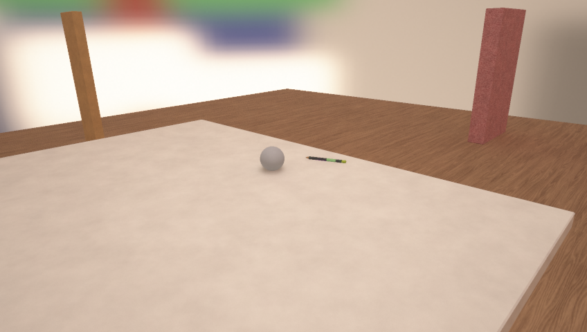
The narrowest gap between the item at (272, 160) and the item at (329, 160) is 84 millimeters.
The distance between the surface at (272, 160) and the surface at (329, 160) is 154 millimeters.
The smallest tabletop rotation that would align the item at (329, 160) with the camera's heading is 67 degrees.
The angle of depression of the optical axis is 19 degrees.
